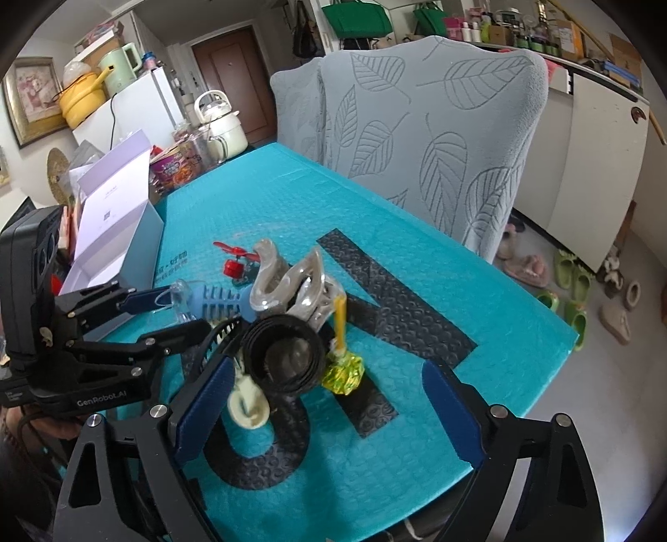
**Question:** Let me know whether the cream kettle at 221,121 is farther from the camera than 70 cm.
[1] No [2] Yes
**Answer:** 1

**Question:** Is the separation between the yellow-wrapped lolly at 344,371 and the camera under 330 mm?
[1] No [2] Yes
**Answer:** 2

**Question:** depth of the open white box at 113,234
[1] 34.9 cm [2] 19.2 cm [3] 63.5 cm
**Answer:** 1

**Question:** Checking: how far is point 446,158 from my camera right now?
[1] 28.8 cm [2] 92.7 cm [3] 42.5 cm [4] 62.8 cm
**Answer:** 1

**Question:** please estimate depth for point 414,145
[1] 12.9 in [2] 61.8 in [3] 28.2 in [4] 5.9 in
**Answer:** 1

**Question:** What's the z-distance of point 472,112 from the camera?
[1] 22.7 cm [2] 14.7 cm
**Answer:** 1

